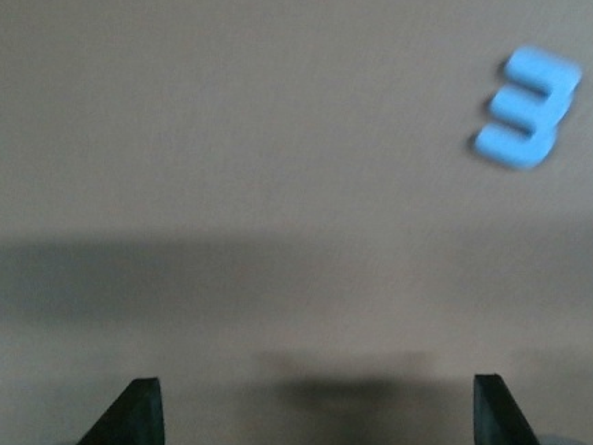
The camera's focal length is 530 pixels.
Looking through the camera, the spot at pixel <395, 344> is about 191 mm away.
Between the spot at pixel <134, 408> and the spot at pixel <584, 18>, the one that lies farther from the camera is the spot at pixel <584, 18>.
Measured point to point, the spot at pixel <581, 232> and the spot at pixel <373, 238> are 73 mm apart.
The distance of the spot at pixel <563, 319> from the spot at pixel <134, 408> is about 140 mm.
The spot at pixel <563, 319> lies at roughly 179 mm from the camera.
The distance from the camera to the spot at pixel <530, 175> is 178 mm.
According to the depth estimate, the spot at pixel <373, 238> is 189 mm from the camera.
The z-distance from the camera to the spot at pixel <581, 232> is 176 mm.
